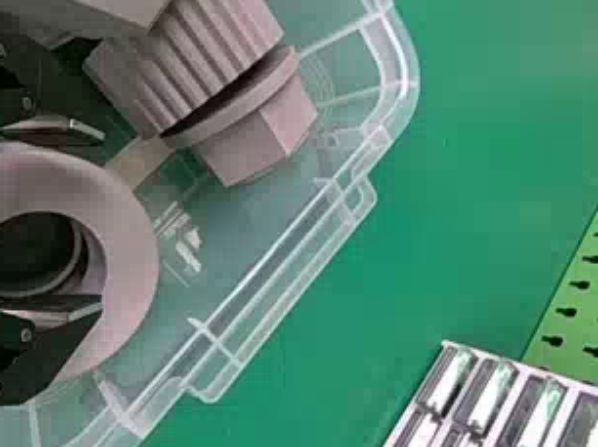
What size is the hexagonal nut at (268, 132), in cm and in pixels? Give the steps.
Actual size ≈ 7.3 cm
Opposite edges: (214, 170), (311, 102)
Size in pixels = √((311 − 214)² + (170 − 102)²) = 118 px
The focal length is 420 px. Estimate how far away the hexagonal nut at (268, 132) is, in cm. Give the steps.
Distance = focal length × actual size / size in pixels = 420 × 7.3 / 118 = 26.0 cm
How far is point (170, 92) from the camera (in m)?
0.206
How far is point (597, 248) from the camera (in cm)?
61.7
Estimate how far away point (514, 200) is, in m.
0.543
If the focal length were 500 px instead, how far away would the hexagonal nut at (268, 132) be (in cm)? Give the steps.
Distance = focal length × actual size / size in pixels = 500 × 7.3 / 118 = 30.9 cm
